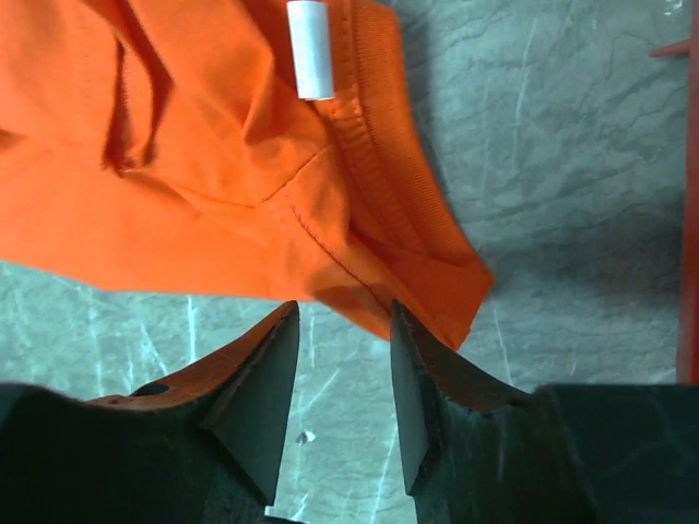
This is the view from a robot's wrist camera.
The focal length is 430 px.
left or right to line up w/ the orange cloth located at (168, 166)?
Left
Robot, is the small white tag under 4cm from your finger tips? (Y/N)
N
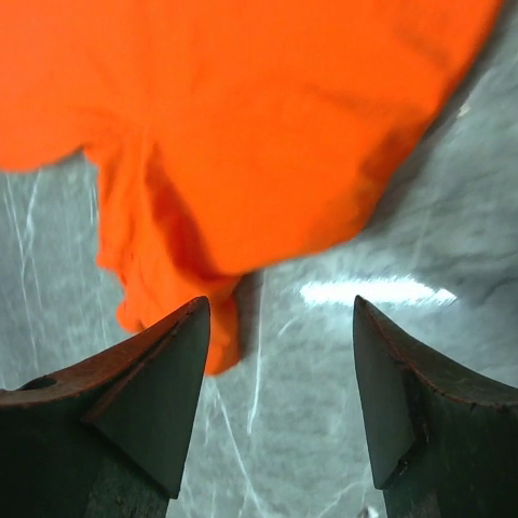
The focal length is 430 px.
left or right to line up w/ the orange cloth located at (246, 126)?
Left
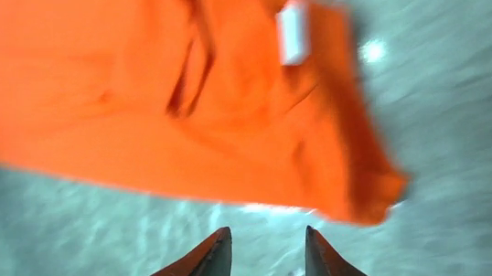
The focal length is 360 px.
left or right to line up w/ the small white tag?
Right
